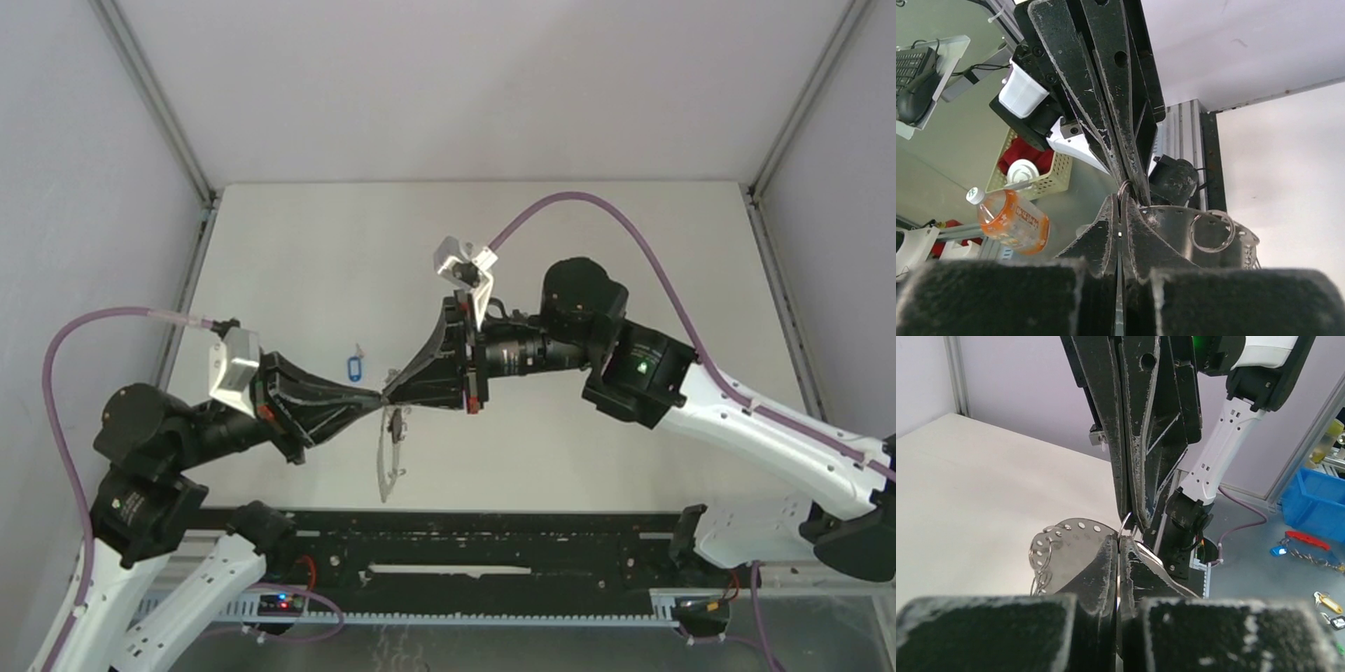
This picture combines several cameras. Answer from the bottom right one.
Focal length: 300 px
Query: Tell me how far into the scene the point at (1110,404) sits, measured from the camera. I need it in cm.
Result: The point at (1110,404) sits about 15.2 centimetres away.
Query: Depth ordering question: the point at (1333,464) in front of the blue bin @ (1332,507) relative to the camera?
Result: no
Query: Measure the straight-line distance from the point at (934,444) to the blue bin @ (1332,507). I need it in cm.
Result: Around 104.8 centimetres.
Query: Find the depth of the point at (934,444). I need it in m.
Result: 0.819 metres or so.
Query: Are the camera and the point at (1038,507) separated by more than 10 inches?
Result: yes
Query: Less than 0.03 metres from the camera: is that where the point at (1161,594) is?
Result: no
